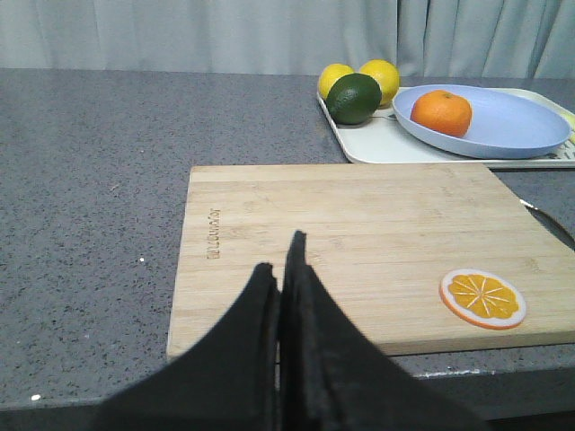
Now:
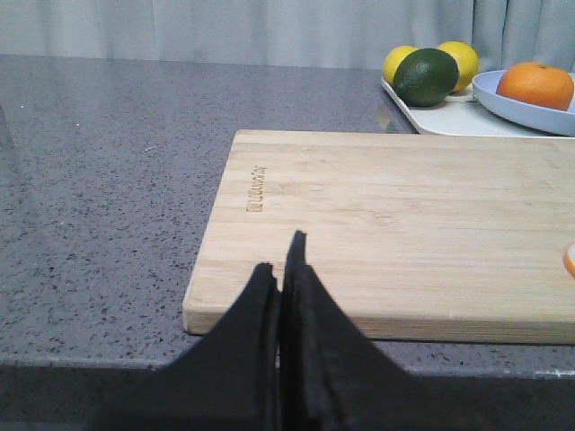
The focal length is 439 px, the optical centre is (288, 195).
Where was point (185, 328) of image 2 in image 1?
hidden
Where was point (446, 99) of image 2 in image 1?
[373, 114]
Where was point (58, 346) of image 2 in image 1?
[75, 389]
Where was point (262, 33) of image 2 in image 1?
[206, 44]
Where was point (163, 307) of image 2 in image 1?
[149, 349]
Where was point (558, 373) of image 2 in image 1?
[426, 376]
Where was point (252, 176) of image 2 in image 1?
[209, 220]
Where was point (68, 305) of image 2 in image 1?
[75, 354]
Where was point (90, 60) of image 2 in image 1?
[35, 72]
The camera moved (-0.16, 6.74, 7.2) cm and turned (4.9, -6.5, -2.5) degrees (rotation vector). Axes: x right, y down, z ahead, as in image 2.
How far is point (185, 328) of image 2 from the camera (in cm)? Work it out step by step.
Same point in image 1: hidden, so can't triangulate
Depth by eye: about 20.1 cm
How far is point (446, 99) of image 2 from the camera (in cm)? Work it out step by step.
Same point in image 1: (373, 114)
Lens distortion: small
Corrected for the turn = (373, 114) rotated by (-4.9, 6.5, 2.5) degrees = (427, 155)
Shift in y = 155 - 99 = 56 px
Pixels from centre = 155 - 195 = -40 px
Depth = (focal length * move down - pixels from centre * move ahead) / shift = (439 * 6.74 - (-40) * 7.2) / 56 = (2958.86 - (-288)) / 56 = 3246.86 / 56 = 58.0 cm
